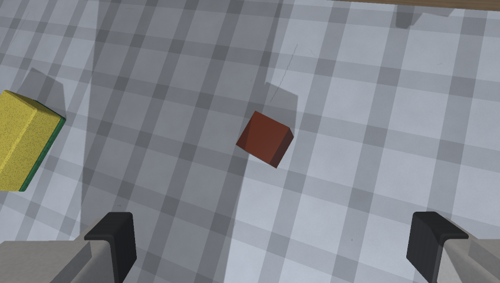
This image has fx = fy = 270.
the sponge at [24, 138] lateral offset from the fingertips - 9.8 in left
TCP lateral offset to the surface at [103, 98] - 6.9 in left
left/right shift for the surface at [381, 85] - 4.4 in right
Vertical fingertip aim correction toward the surface at [381, 85] (wrist cam) - up
the block at [265, 139] depth (from camera) - 8.8 in
fingertip plane to the sponge at [24, 138] - 8.3 in
